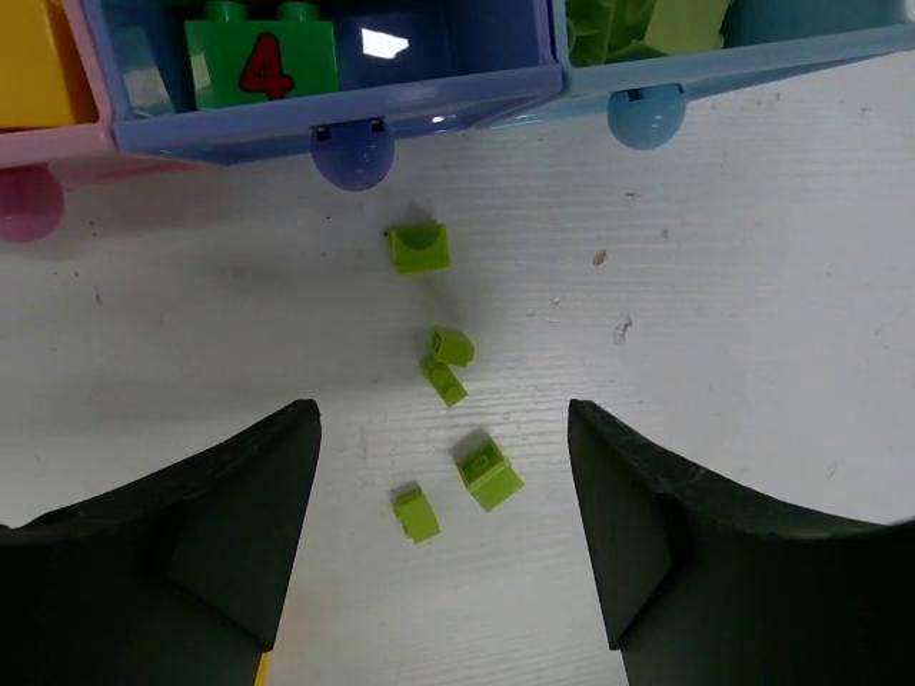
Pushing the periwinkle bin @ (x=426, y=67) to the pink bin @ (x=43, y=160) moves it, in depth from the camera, closer
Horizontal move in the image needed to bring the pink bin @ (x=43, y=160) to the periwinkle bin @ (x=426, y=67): right.
